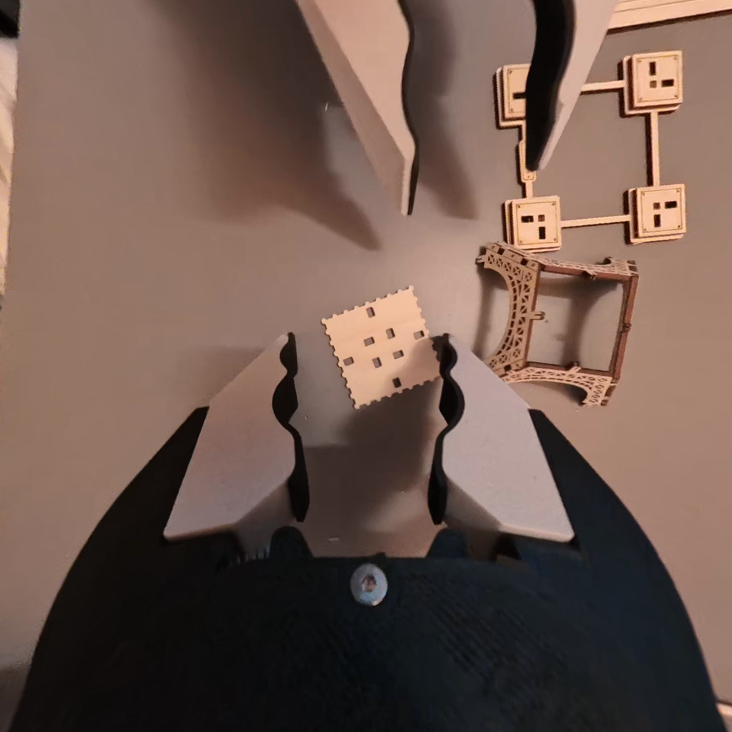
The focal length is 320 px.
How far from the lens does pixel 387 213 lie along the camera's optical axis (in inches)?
5.92

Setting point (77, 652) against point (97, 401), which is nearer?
point (77, 652)

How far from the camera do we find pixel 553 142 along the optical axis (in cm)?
10.3

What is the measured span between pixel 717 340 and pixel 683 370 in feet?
0.07

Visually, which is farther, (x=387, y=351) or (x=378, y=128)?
(x=387, y=351)

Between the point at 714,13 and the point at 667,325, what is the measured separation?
144 mm

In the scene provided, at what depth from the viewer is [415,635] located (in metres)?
0.04

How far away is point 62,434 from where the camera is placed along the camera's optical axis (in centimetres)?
15.6

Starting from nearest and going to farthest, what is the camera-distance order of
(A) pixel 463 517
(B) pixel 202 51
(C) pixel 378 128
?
(A) pixel 463 517 < (C) pixel 378 128 < (B) pixel 202 51

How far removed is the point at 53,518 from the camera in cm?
15.9

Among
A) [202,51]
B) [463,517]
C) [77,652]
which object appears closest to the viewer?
[77,652]

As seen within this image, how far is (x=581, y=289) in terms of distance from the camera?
0.15 meters

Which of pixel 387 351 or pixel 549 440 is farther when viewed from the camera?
pixel 387 351

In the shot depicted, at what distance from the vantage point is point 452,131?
14.7 centimetres

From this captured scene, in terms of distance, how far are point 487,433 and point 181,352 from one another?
14.3cm

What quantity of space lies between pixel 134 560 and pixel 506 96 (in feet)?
0.67

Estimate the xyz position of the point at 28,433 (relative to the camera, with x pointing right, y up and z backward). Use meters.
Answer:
(-0.163, -0.032, -0.156)

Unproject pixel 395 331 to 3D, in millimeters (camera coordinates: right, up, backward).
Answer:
(15, 17, -154)

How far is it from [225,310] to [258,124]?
0.09 metres

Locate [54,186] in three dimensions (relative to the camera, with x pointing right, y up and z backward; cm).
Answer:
(-14.4, 8.4, -14.8)

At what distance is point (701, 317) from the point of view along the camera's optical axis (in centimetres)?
15.4

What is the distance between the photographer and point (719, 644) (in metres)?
0.17
